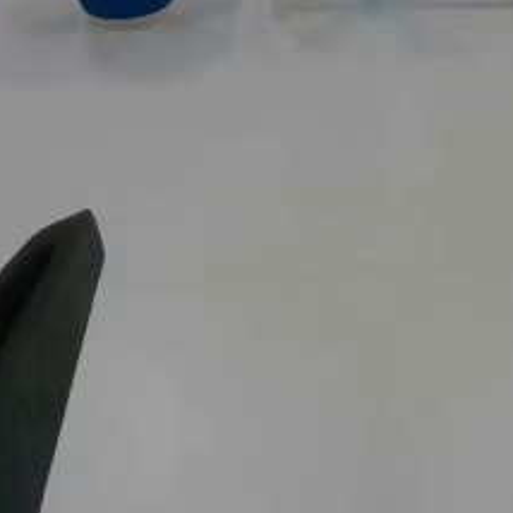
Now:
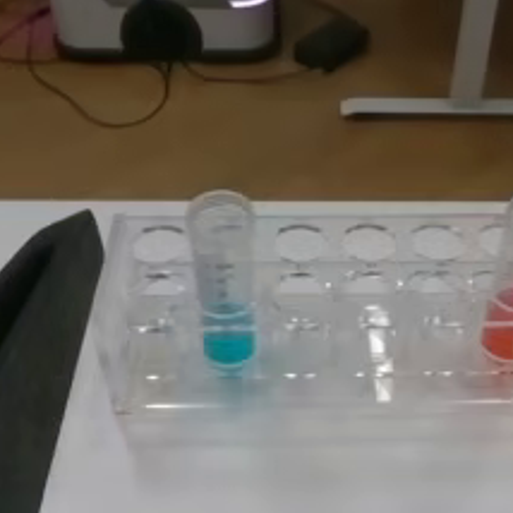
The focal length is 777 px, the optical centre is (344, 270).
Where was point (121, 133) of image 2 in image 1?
hidden
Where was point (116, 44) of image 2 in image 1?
out of view
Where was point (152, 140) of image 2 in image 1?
hidden
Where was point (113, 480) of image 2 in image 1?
[281, 41]
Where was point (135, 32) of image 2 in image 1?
out of view
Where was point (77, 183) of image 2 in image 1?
hidden
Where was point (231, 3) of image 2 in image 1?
out of view
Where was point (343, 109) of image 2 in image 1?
hidden
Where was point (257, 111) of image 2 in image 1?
hidden
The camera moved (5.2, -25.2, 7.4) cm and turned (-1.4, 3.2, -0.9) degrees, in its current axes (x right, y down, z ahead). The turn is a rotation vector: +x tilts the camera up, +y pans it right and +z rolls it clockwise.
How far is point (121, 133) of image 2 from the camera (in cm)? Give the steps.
Match in image 1: hidden, so can't triangulate
Estimated depth ≈ 179.9 cm
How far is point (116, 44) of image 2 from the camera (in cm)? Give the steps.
Match in image 1: out of view, so can't triangulate
Estimated depth ≈ 198.9 cm
